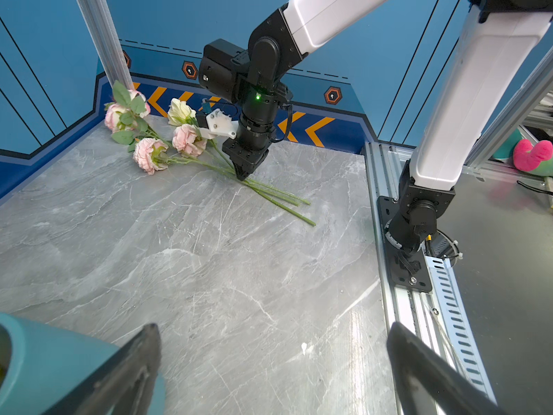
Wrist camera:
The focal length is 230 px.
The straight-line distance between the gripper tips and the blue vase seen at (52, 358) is 13.7 centimeters.
